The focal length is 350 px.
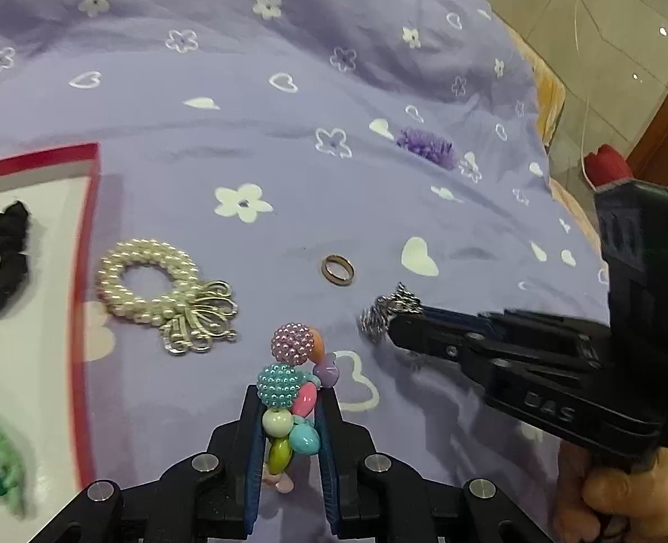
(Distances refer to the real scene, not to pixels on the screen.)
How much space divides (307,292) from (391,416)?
0.090 meters

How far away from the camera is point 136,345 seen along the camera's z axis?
0.147 meters

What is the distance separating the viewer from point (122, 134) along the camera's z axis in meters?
0.247

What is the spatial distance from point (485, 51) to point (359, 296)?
2.153 ft

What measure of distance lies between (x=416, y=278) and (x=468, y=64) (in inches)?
21.30

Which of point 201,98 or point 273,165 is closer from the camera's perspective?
point 273,165

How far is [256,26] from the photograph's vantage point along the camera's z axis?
398mm

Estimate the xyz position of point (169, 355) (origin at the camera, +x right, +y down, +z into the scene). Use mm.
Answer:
(-79, 40, 151)

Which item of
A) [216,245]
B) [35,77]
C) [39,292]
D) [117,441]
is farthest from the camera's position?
[35,77]

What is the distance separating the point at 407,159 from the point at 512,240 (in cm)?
15.6

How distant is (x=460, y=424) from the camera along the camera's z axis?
0.573 ft

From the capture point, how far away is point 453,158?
42.0cm

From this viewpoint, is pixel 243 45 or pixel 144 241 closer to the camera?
pixel 144 241

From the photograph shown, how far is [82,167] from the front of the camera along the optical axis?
20.6 centimetres

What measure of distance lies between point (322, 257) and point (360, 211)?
0.072 m

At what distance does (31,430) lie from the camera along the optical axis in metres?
0.097

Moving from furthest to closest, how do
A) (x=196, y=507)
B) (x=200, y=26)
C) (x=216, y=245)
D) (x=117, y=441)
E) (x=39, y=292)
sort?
(x=200, y=26), (x=216, y=245), (x=39, y=292), (x=117, y=441), (x=196, y=507)

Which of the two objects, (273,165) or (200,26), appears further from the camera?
(200,26)

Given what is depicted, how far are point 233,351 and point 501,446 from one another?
163 millimetres

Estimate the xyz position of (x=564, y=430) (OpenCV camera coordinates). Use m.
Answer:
(0.087, 0.054, 0.096)

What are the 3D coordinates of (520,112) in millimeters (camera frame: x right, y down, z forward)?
(448, -382, 675)

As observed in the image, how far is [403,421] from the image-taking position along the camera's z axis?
6.57 inches

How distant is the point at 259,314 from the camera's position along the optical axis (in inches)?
7.39
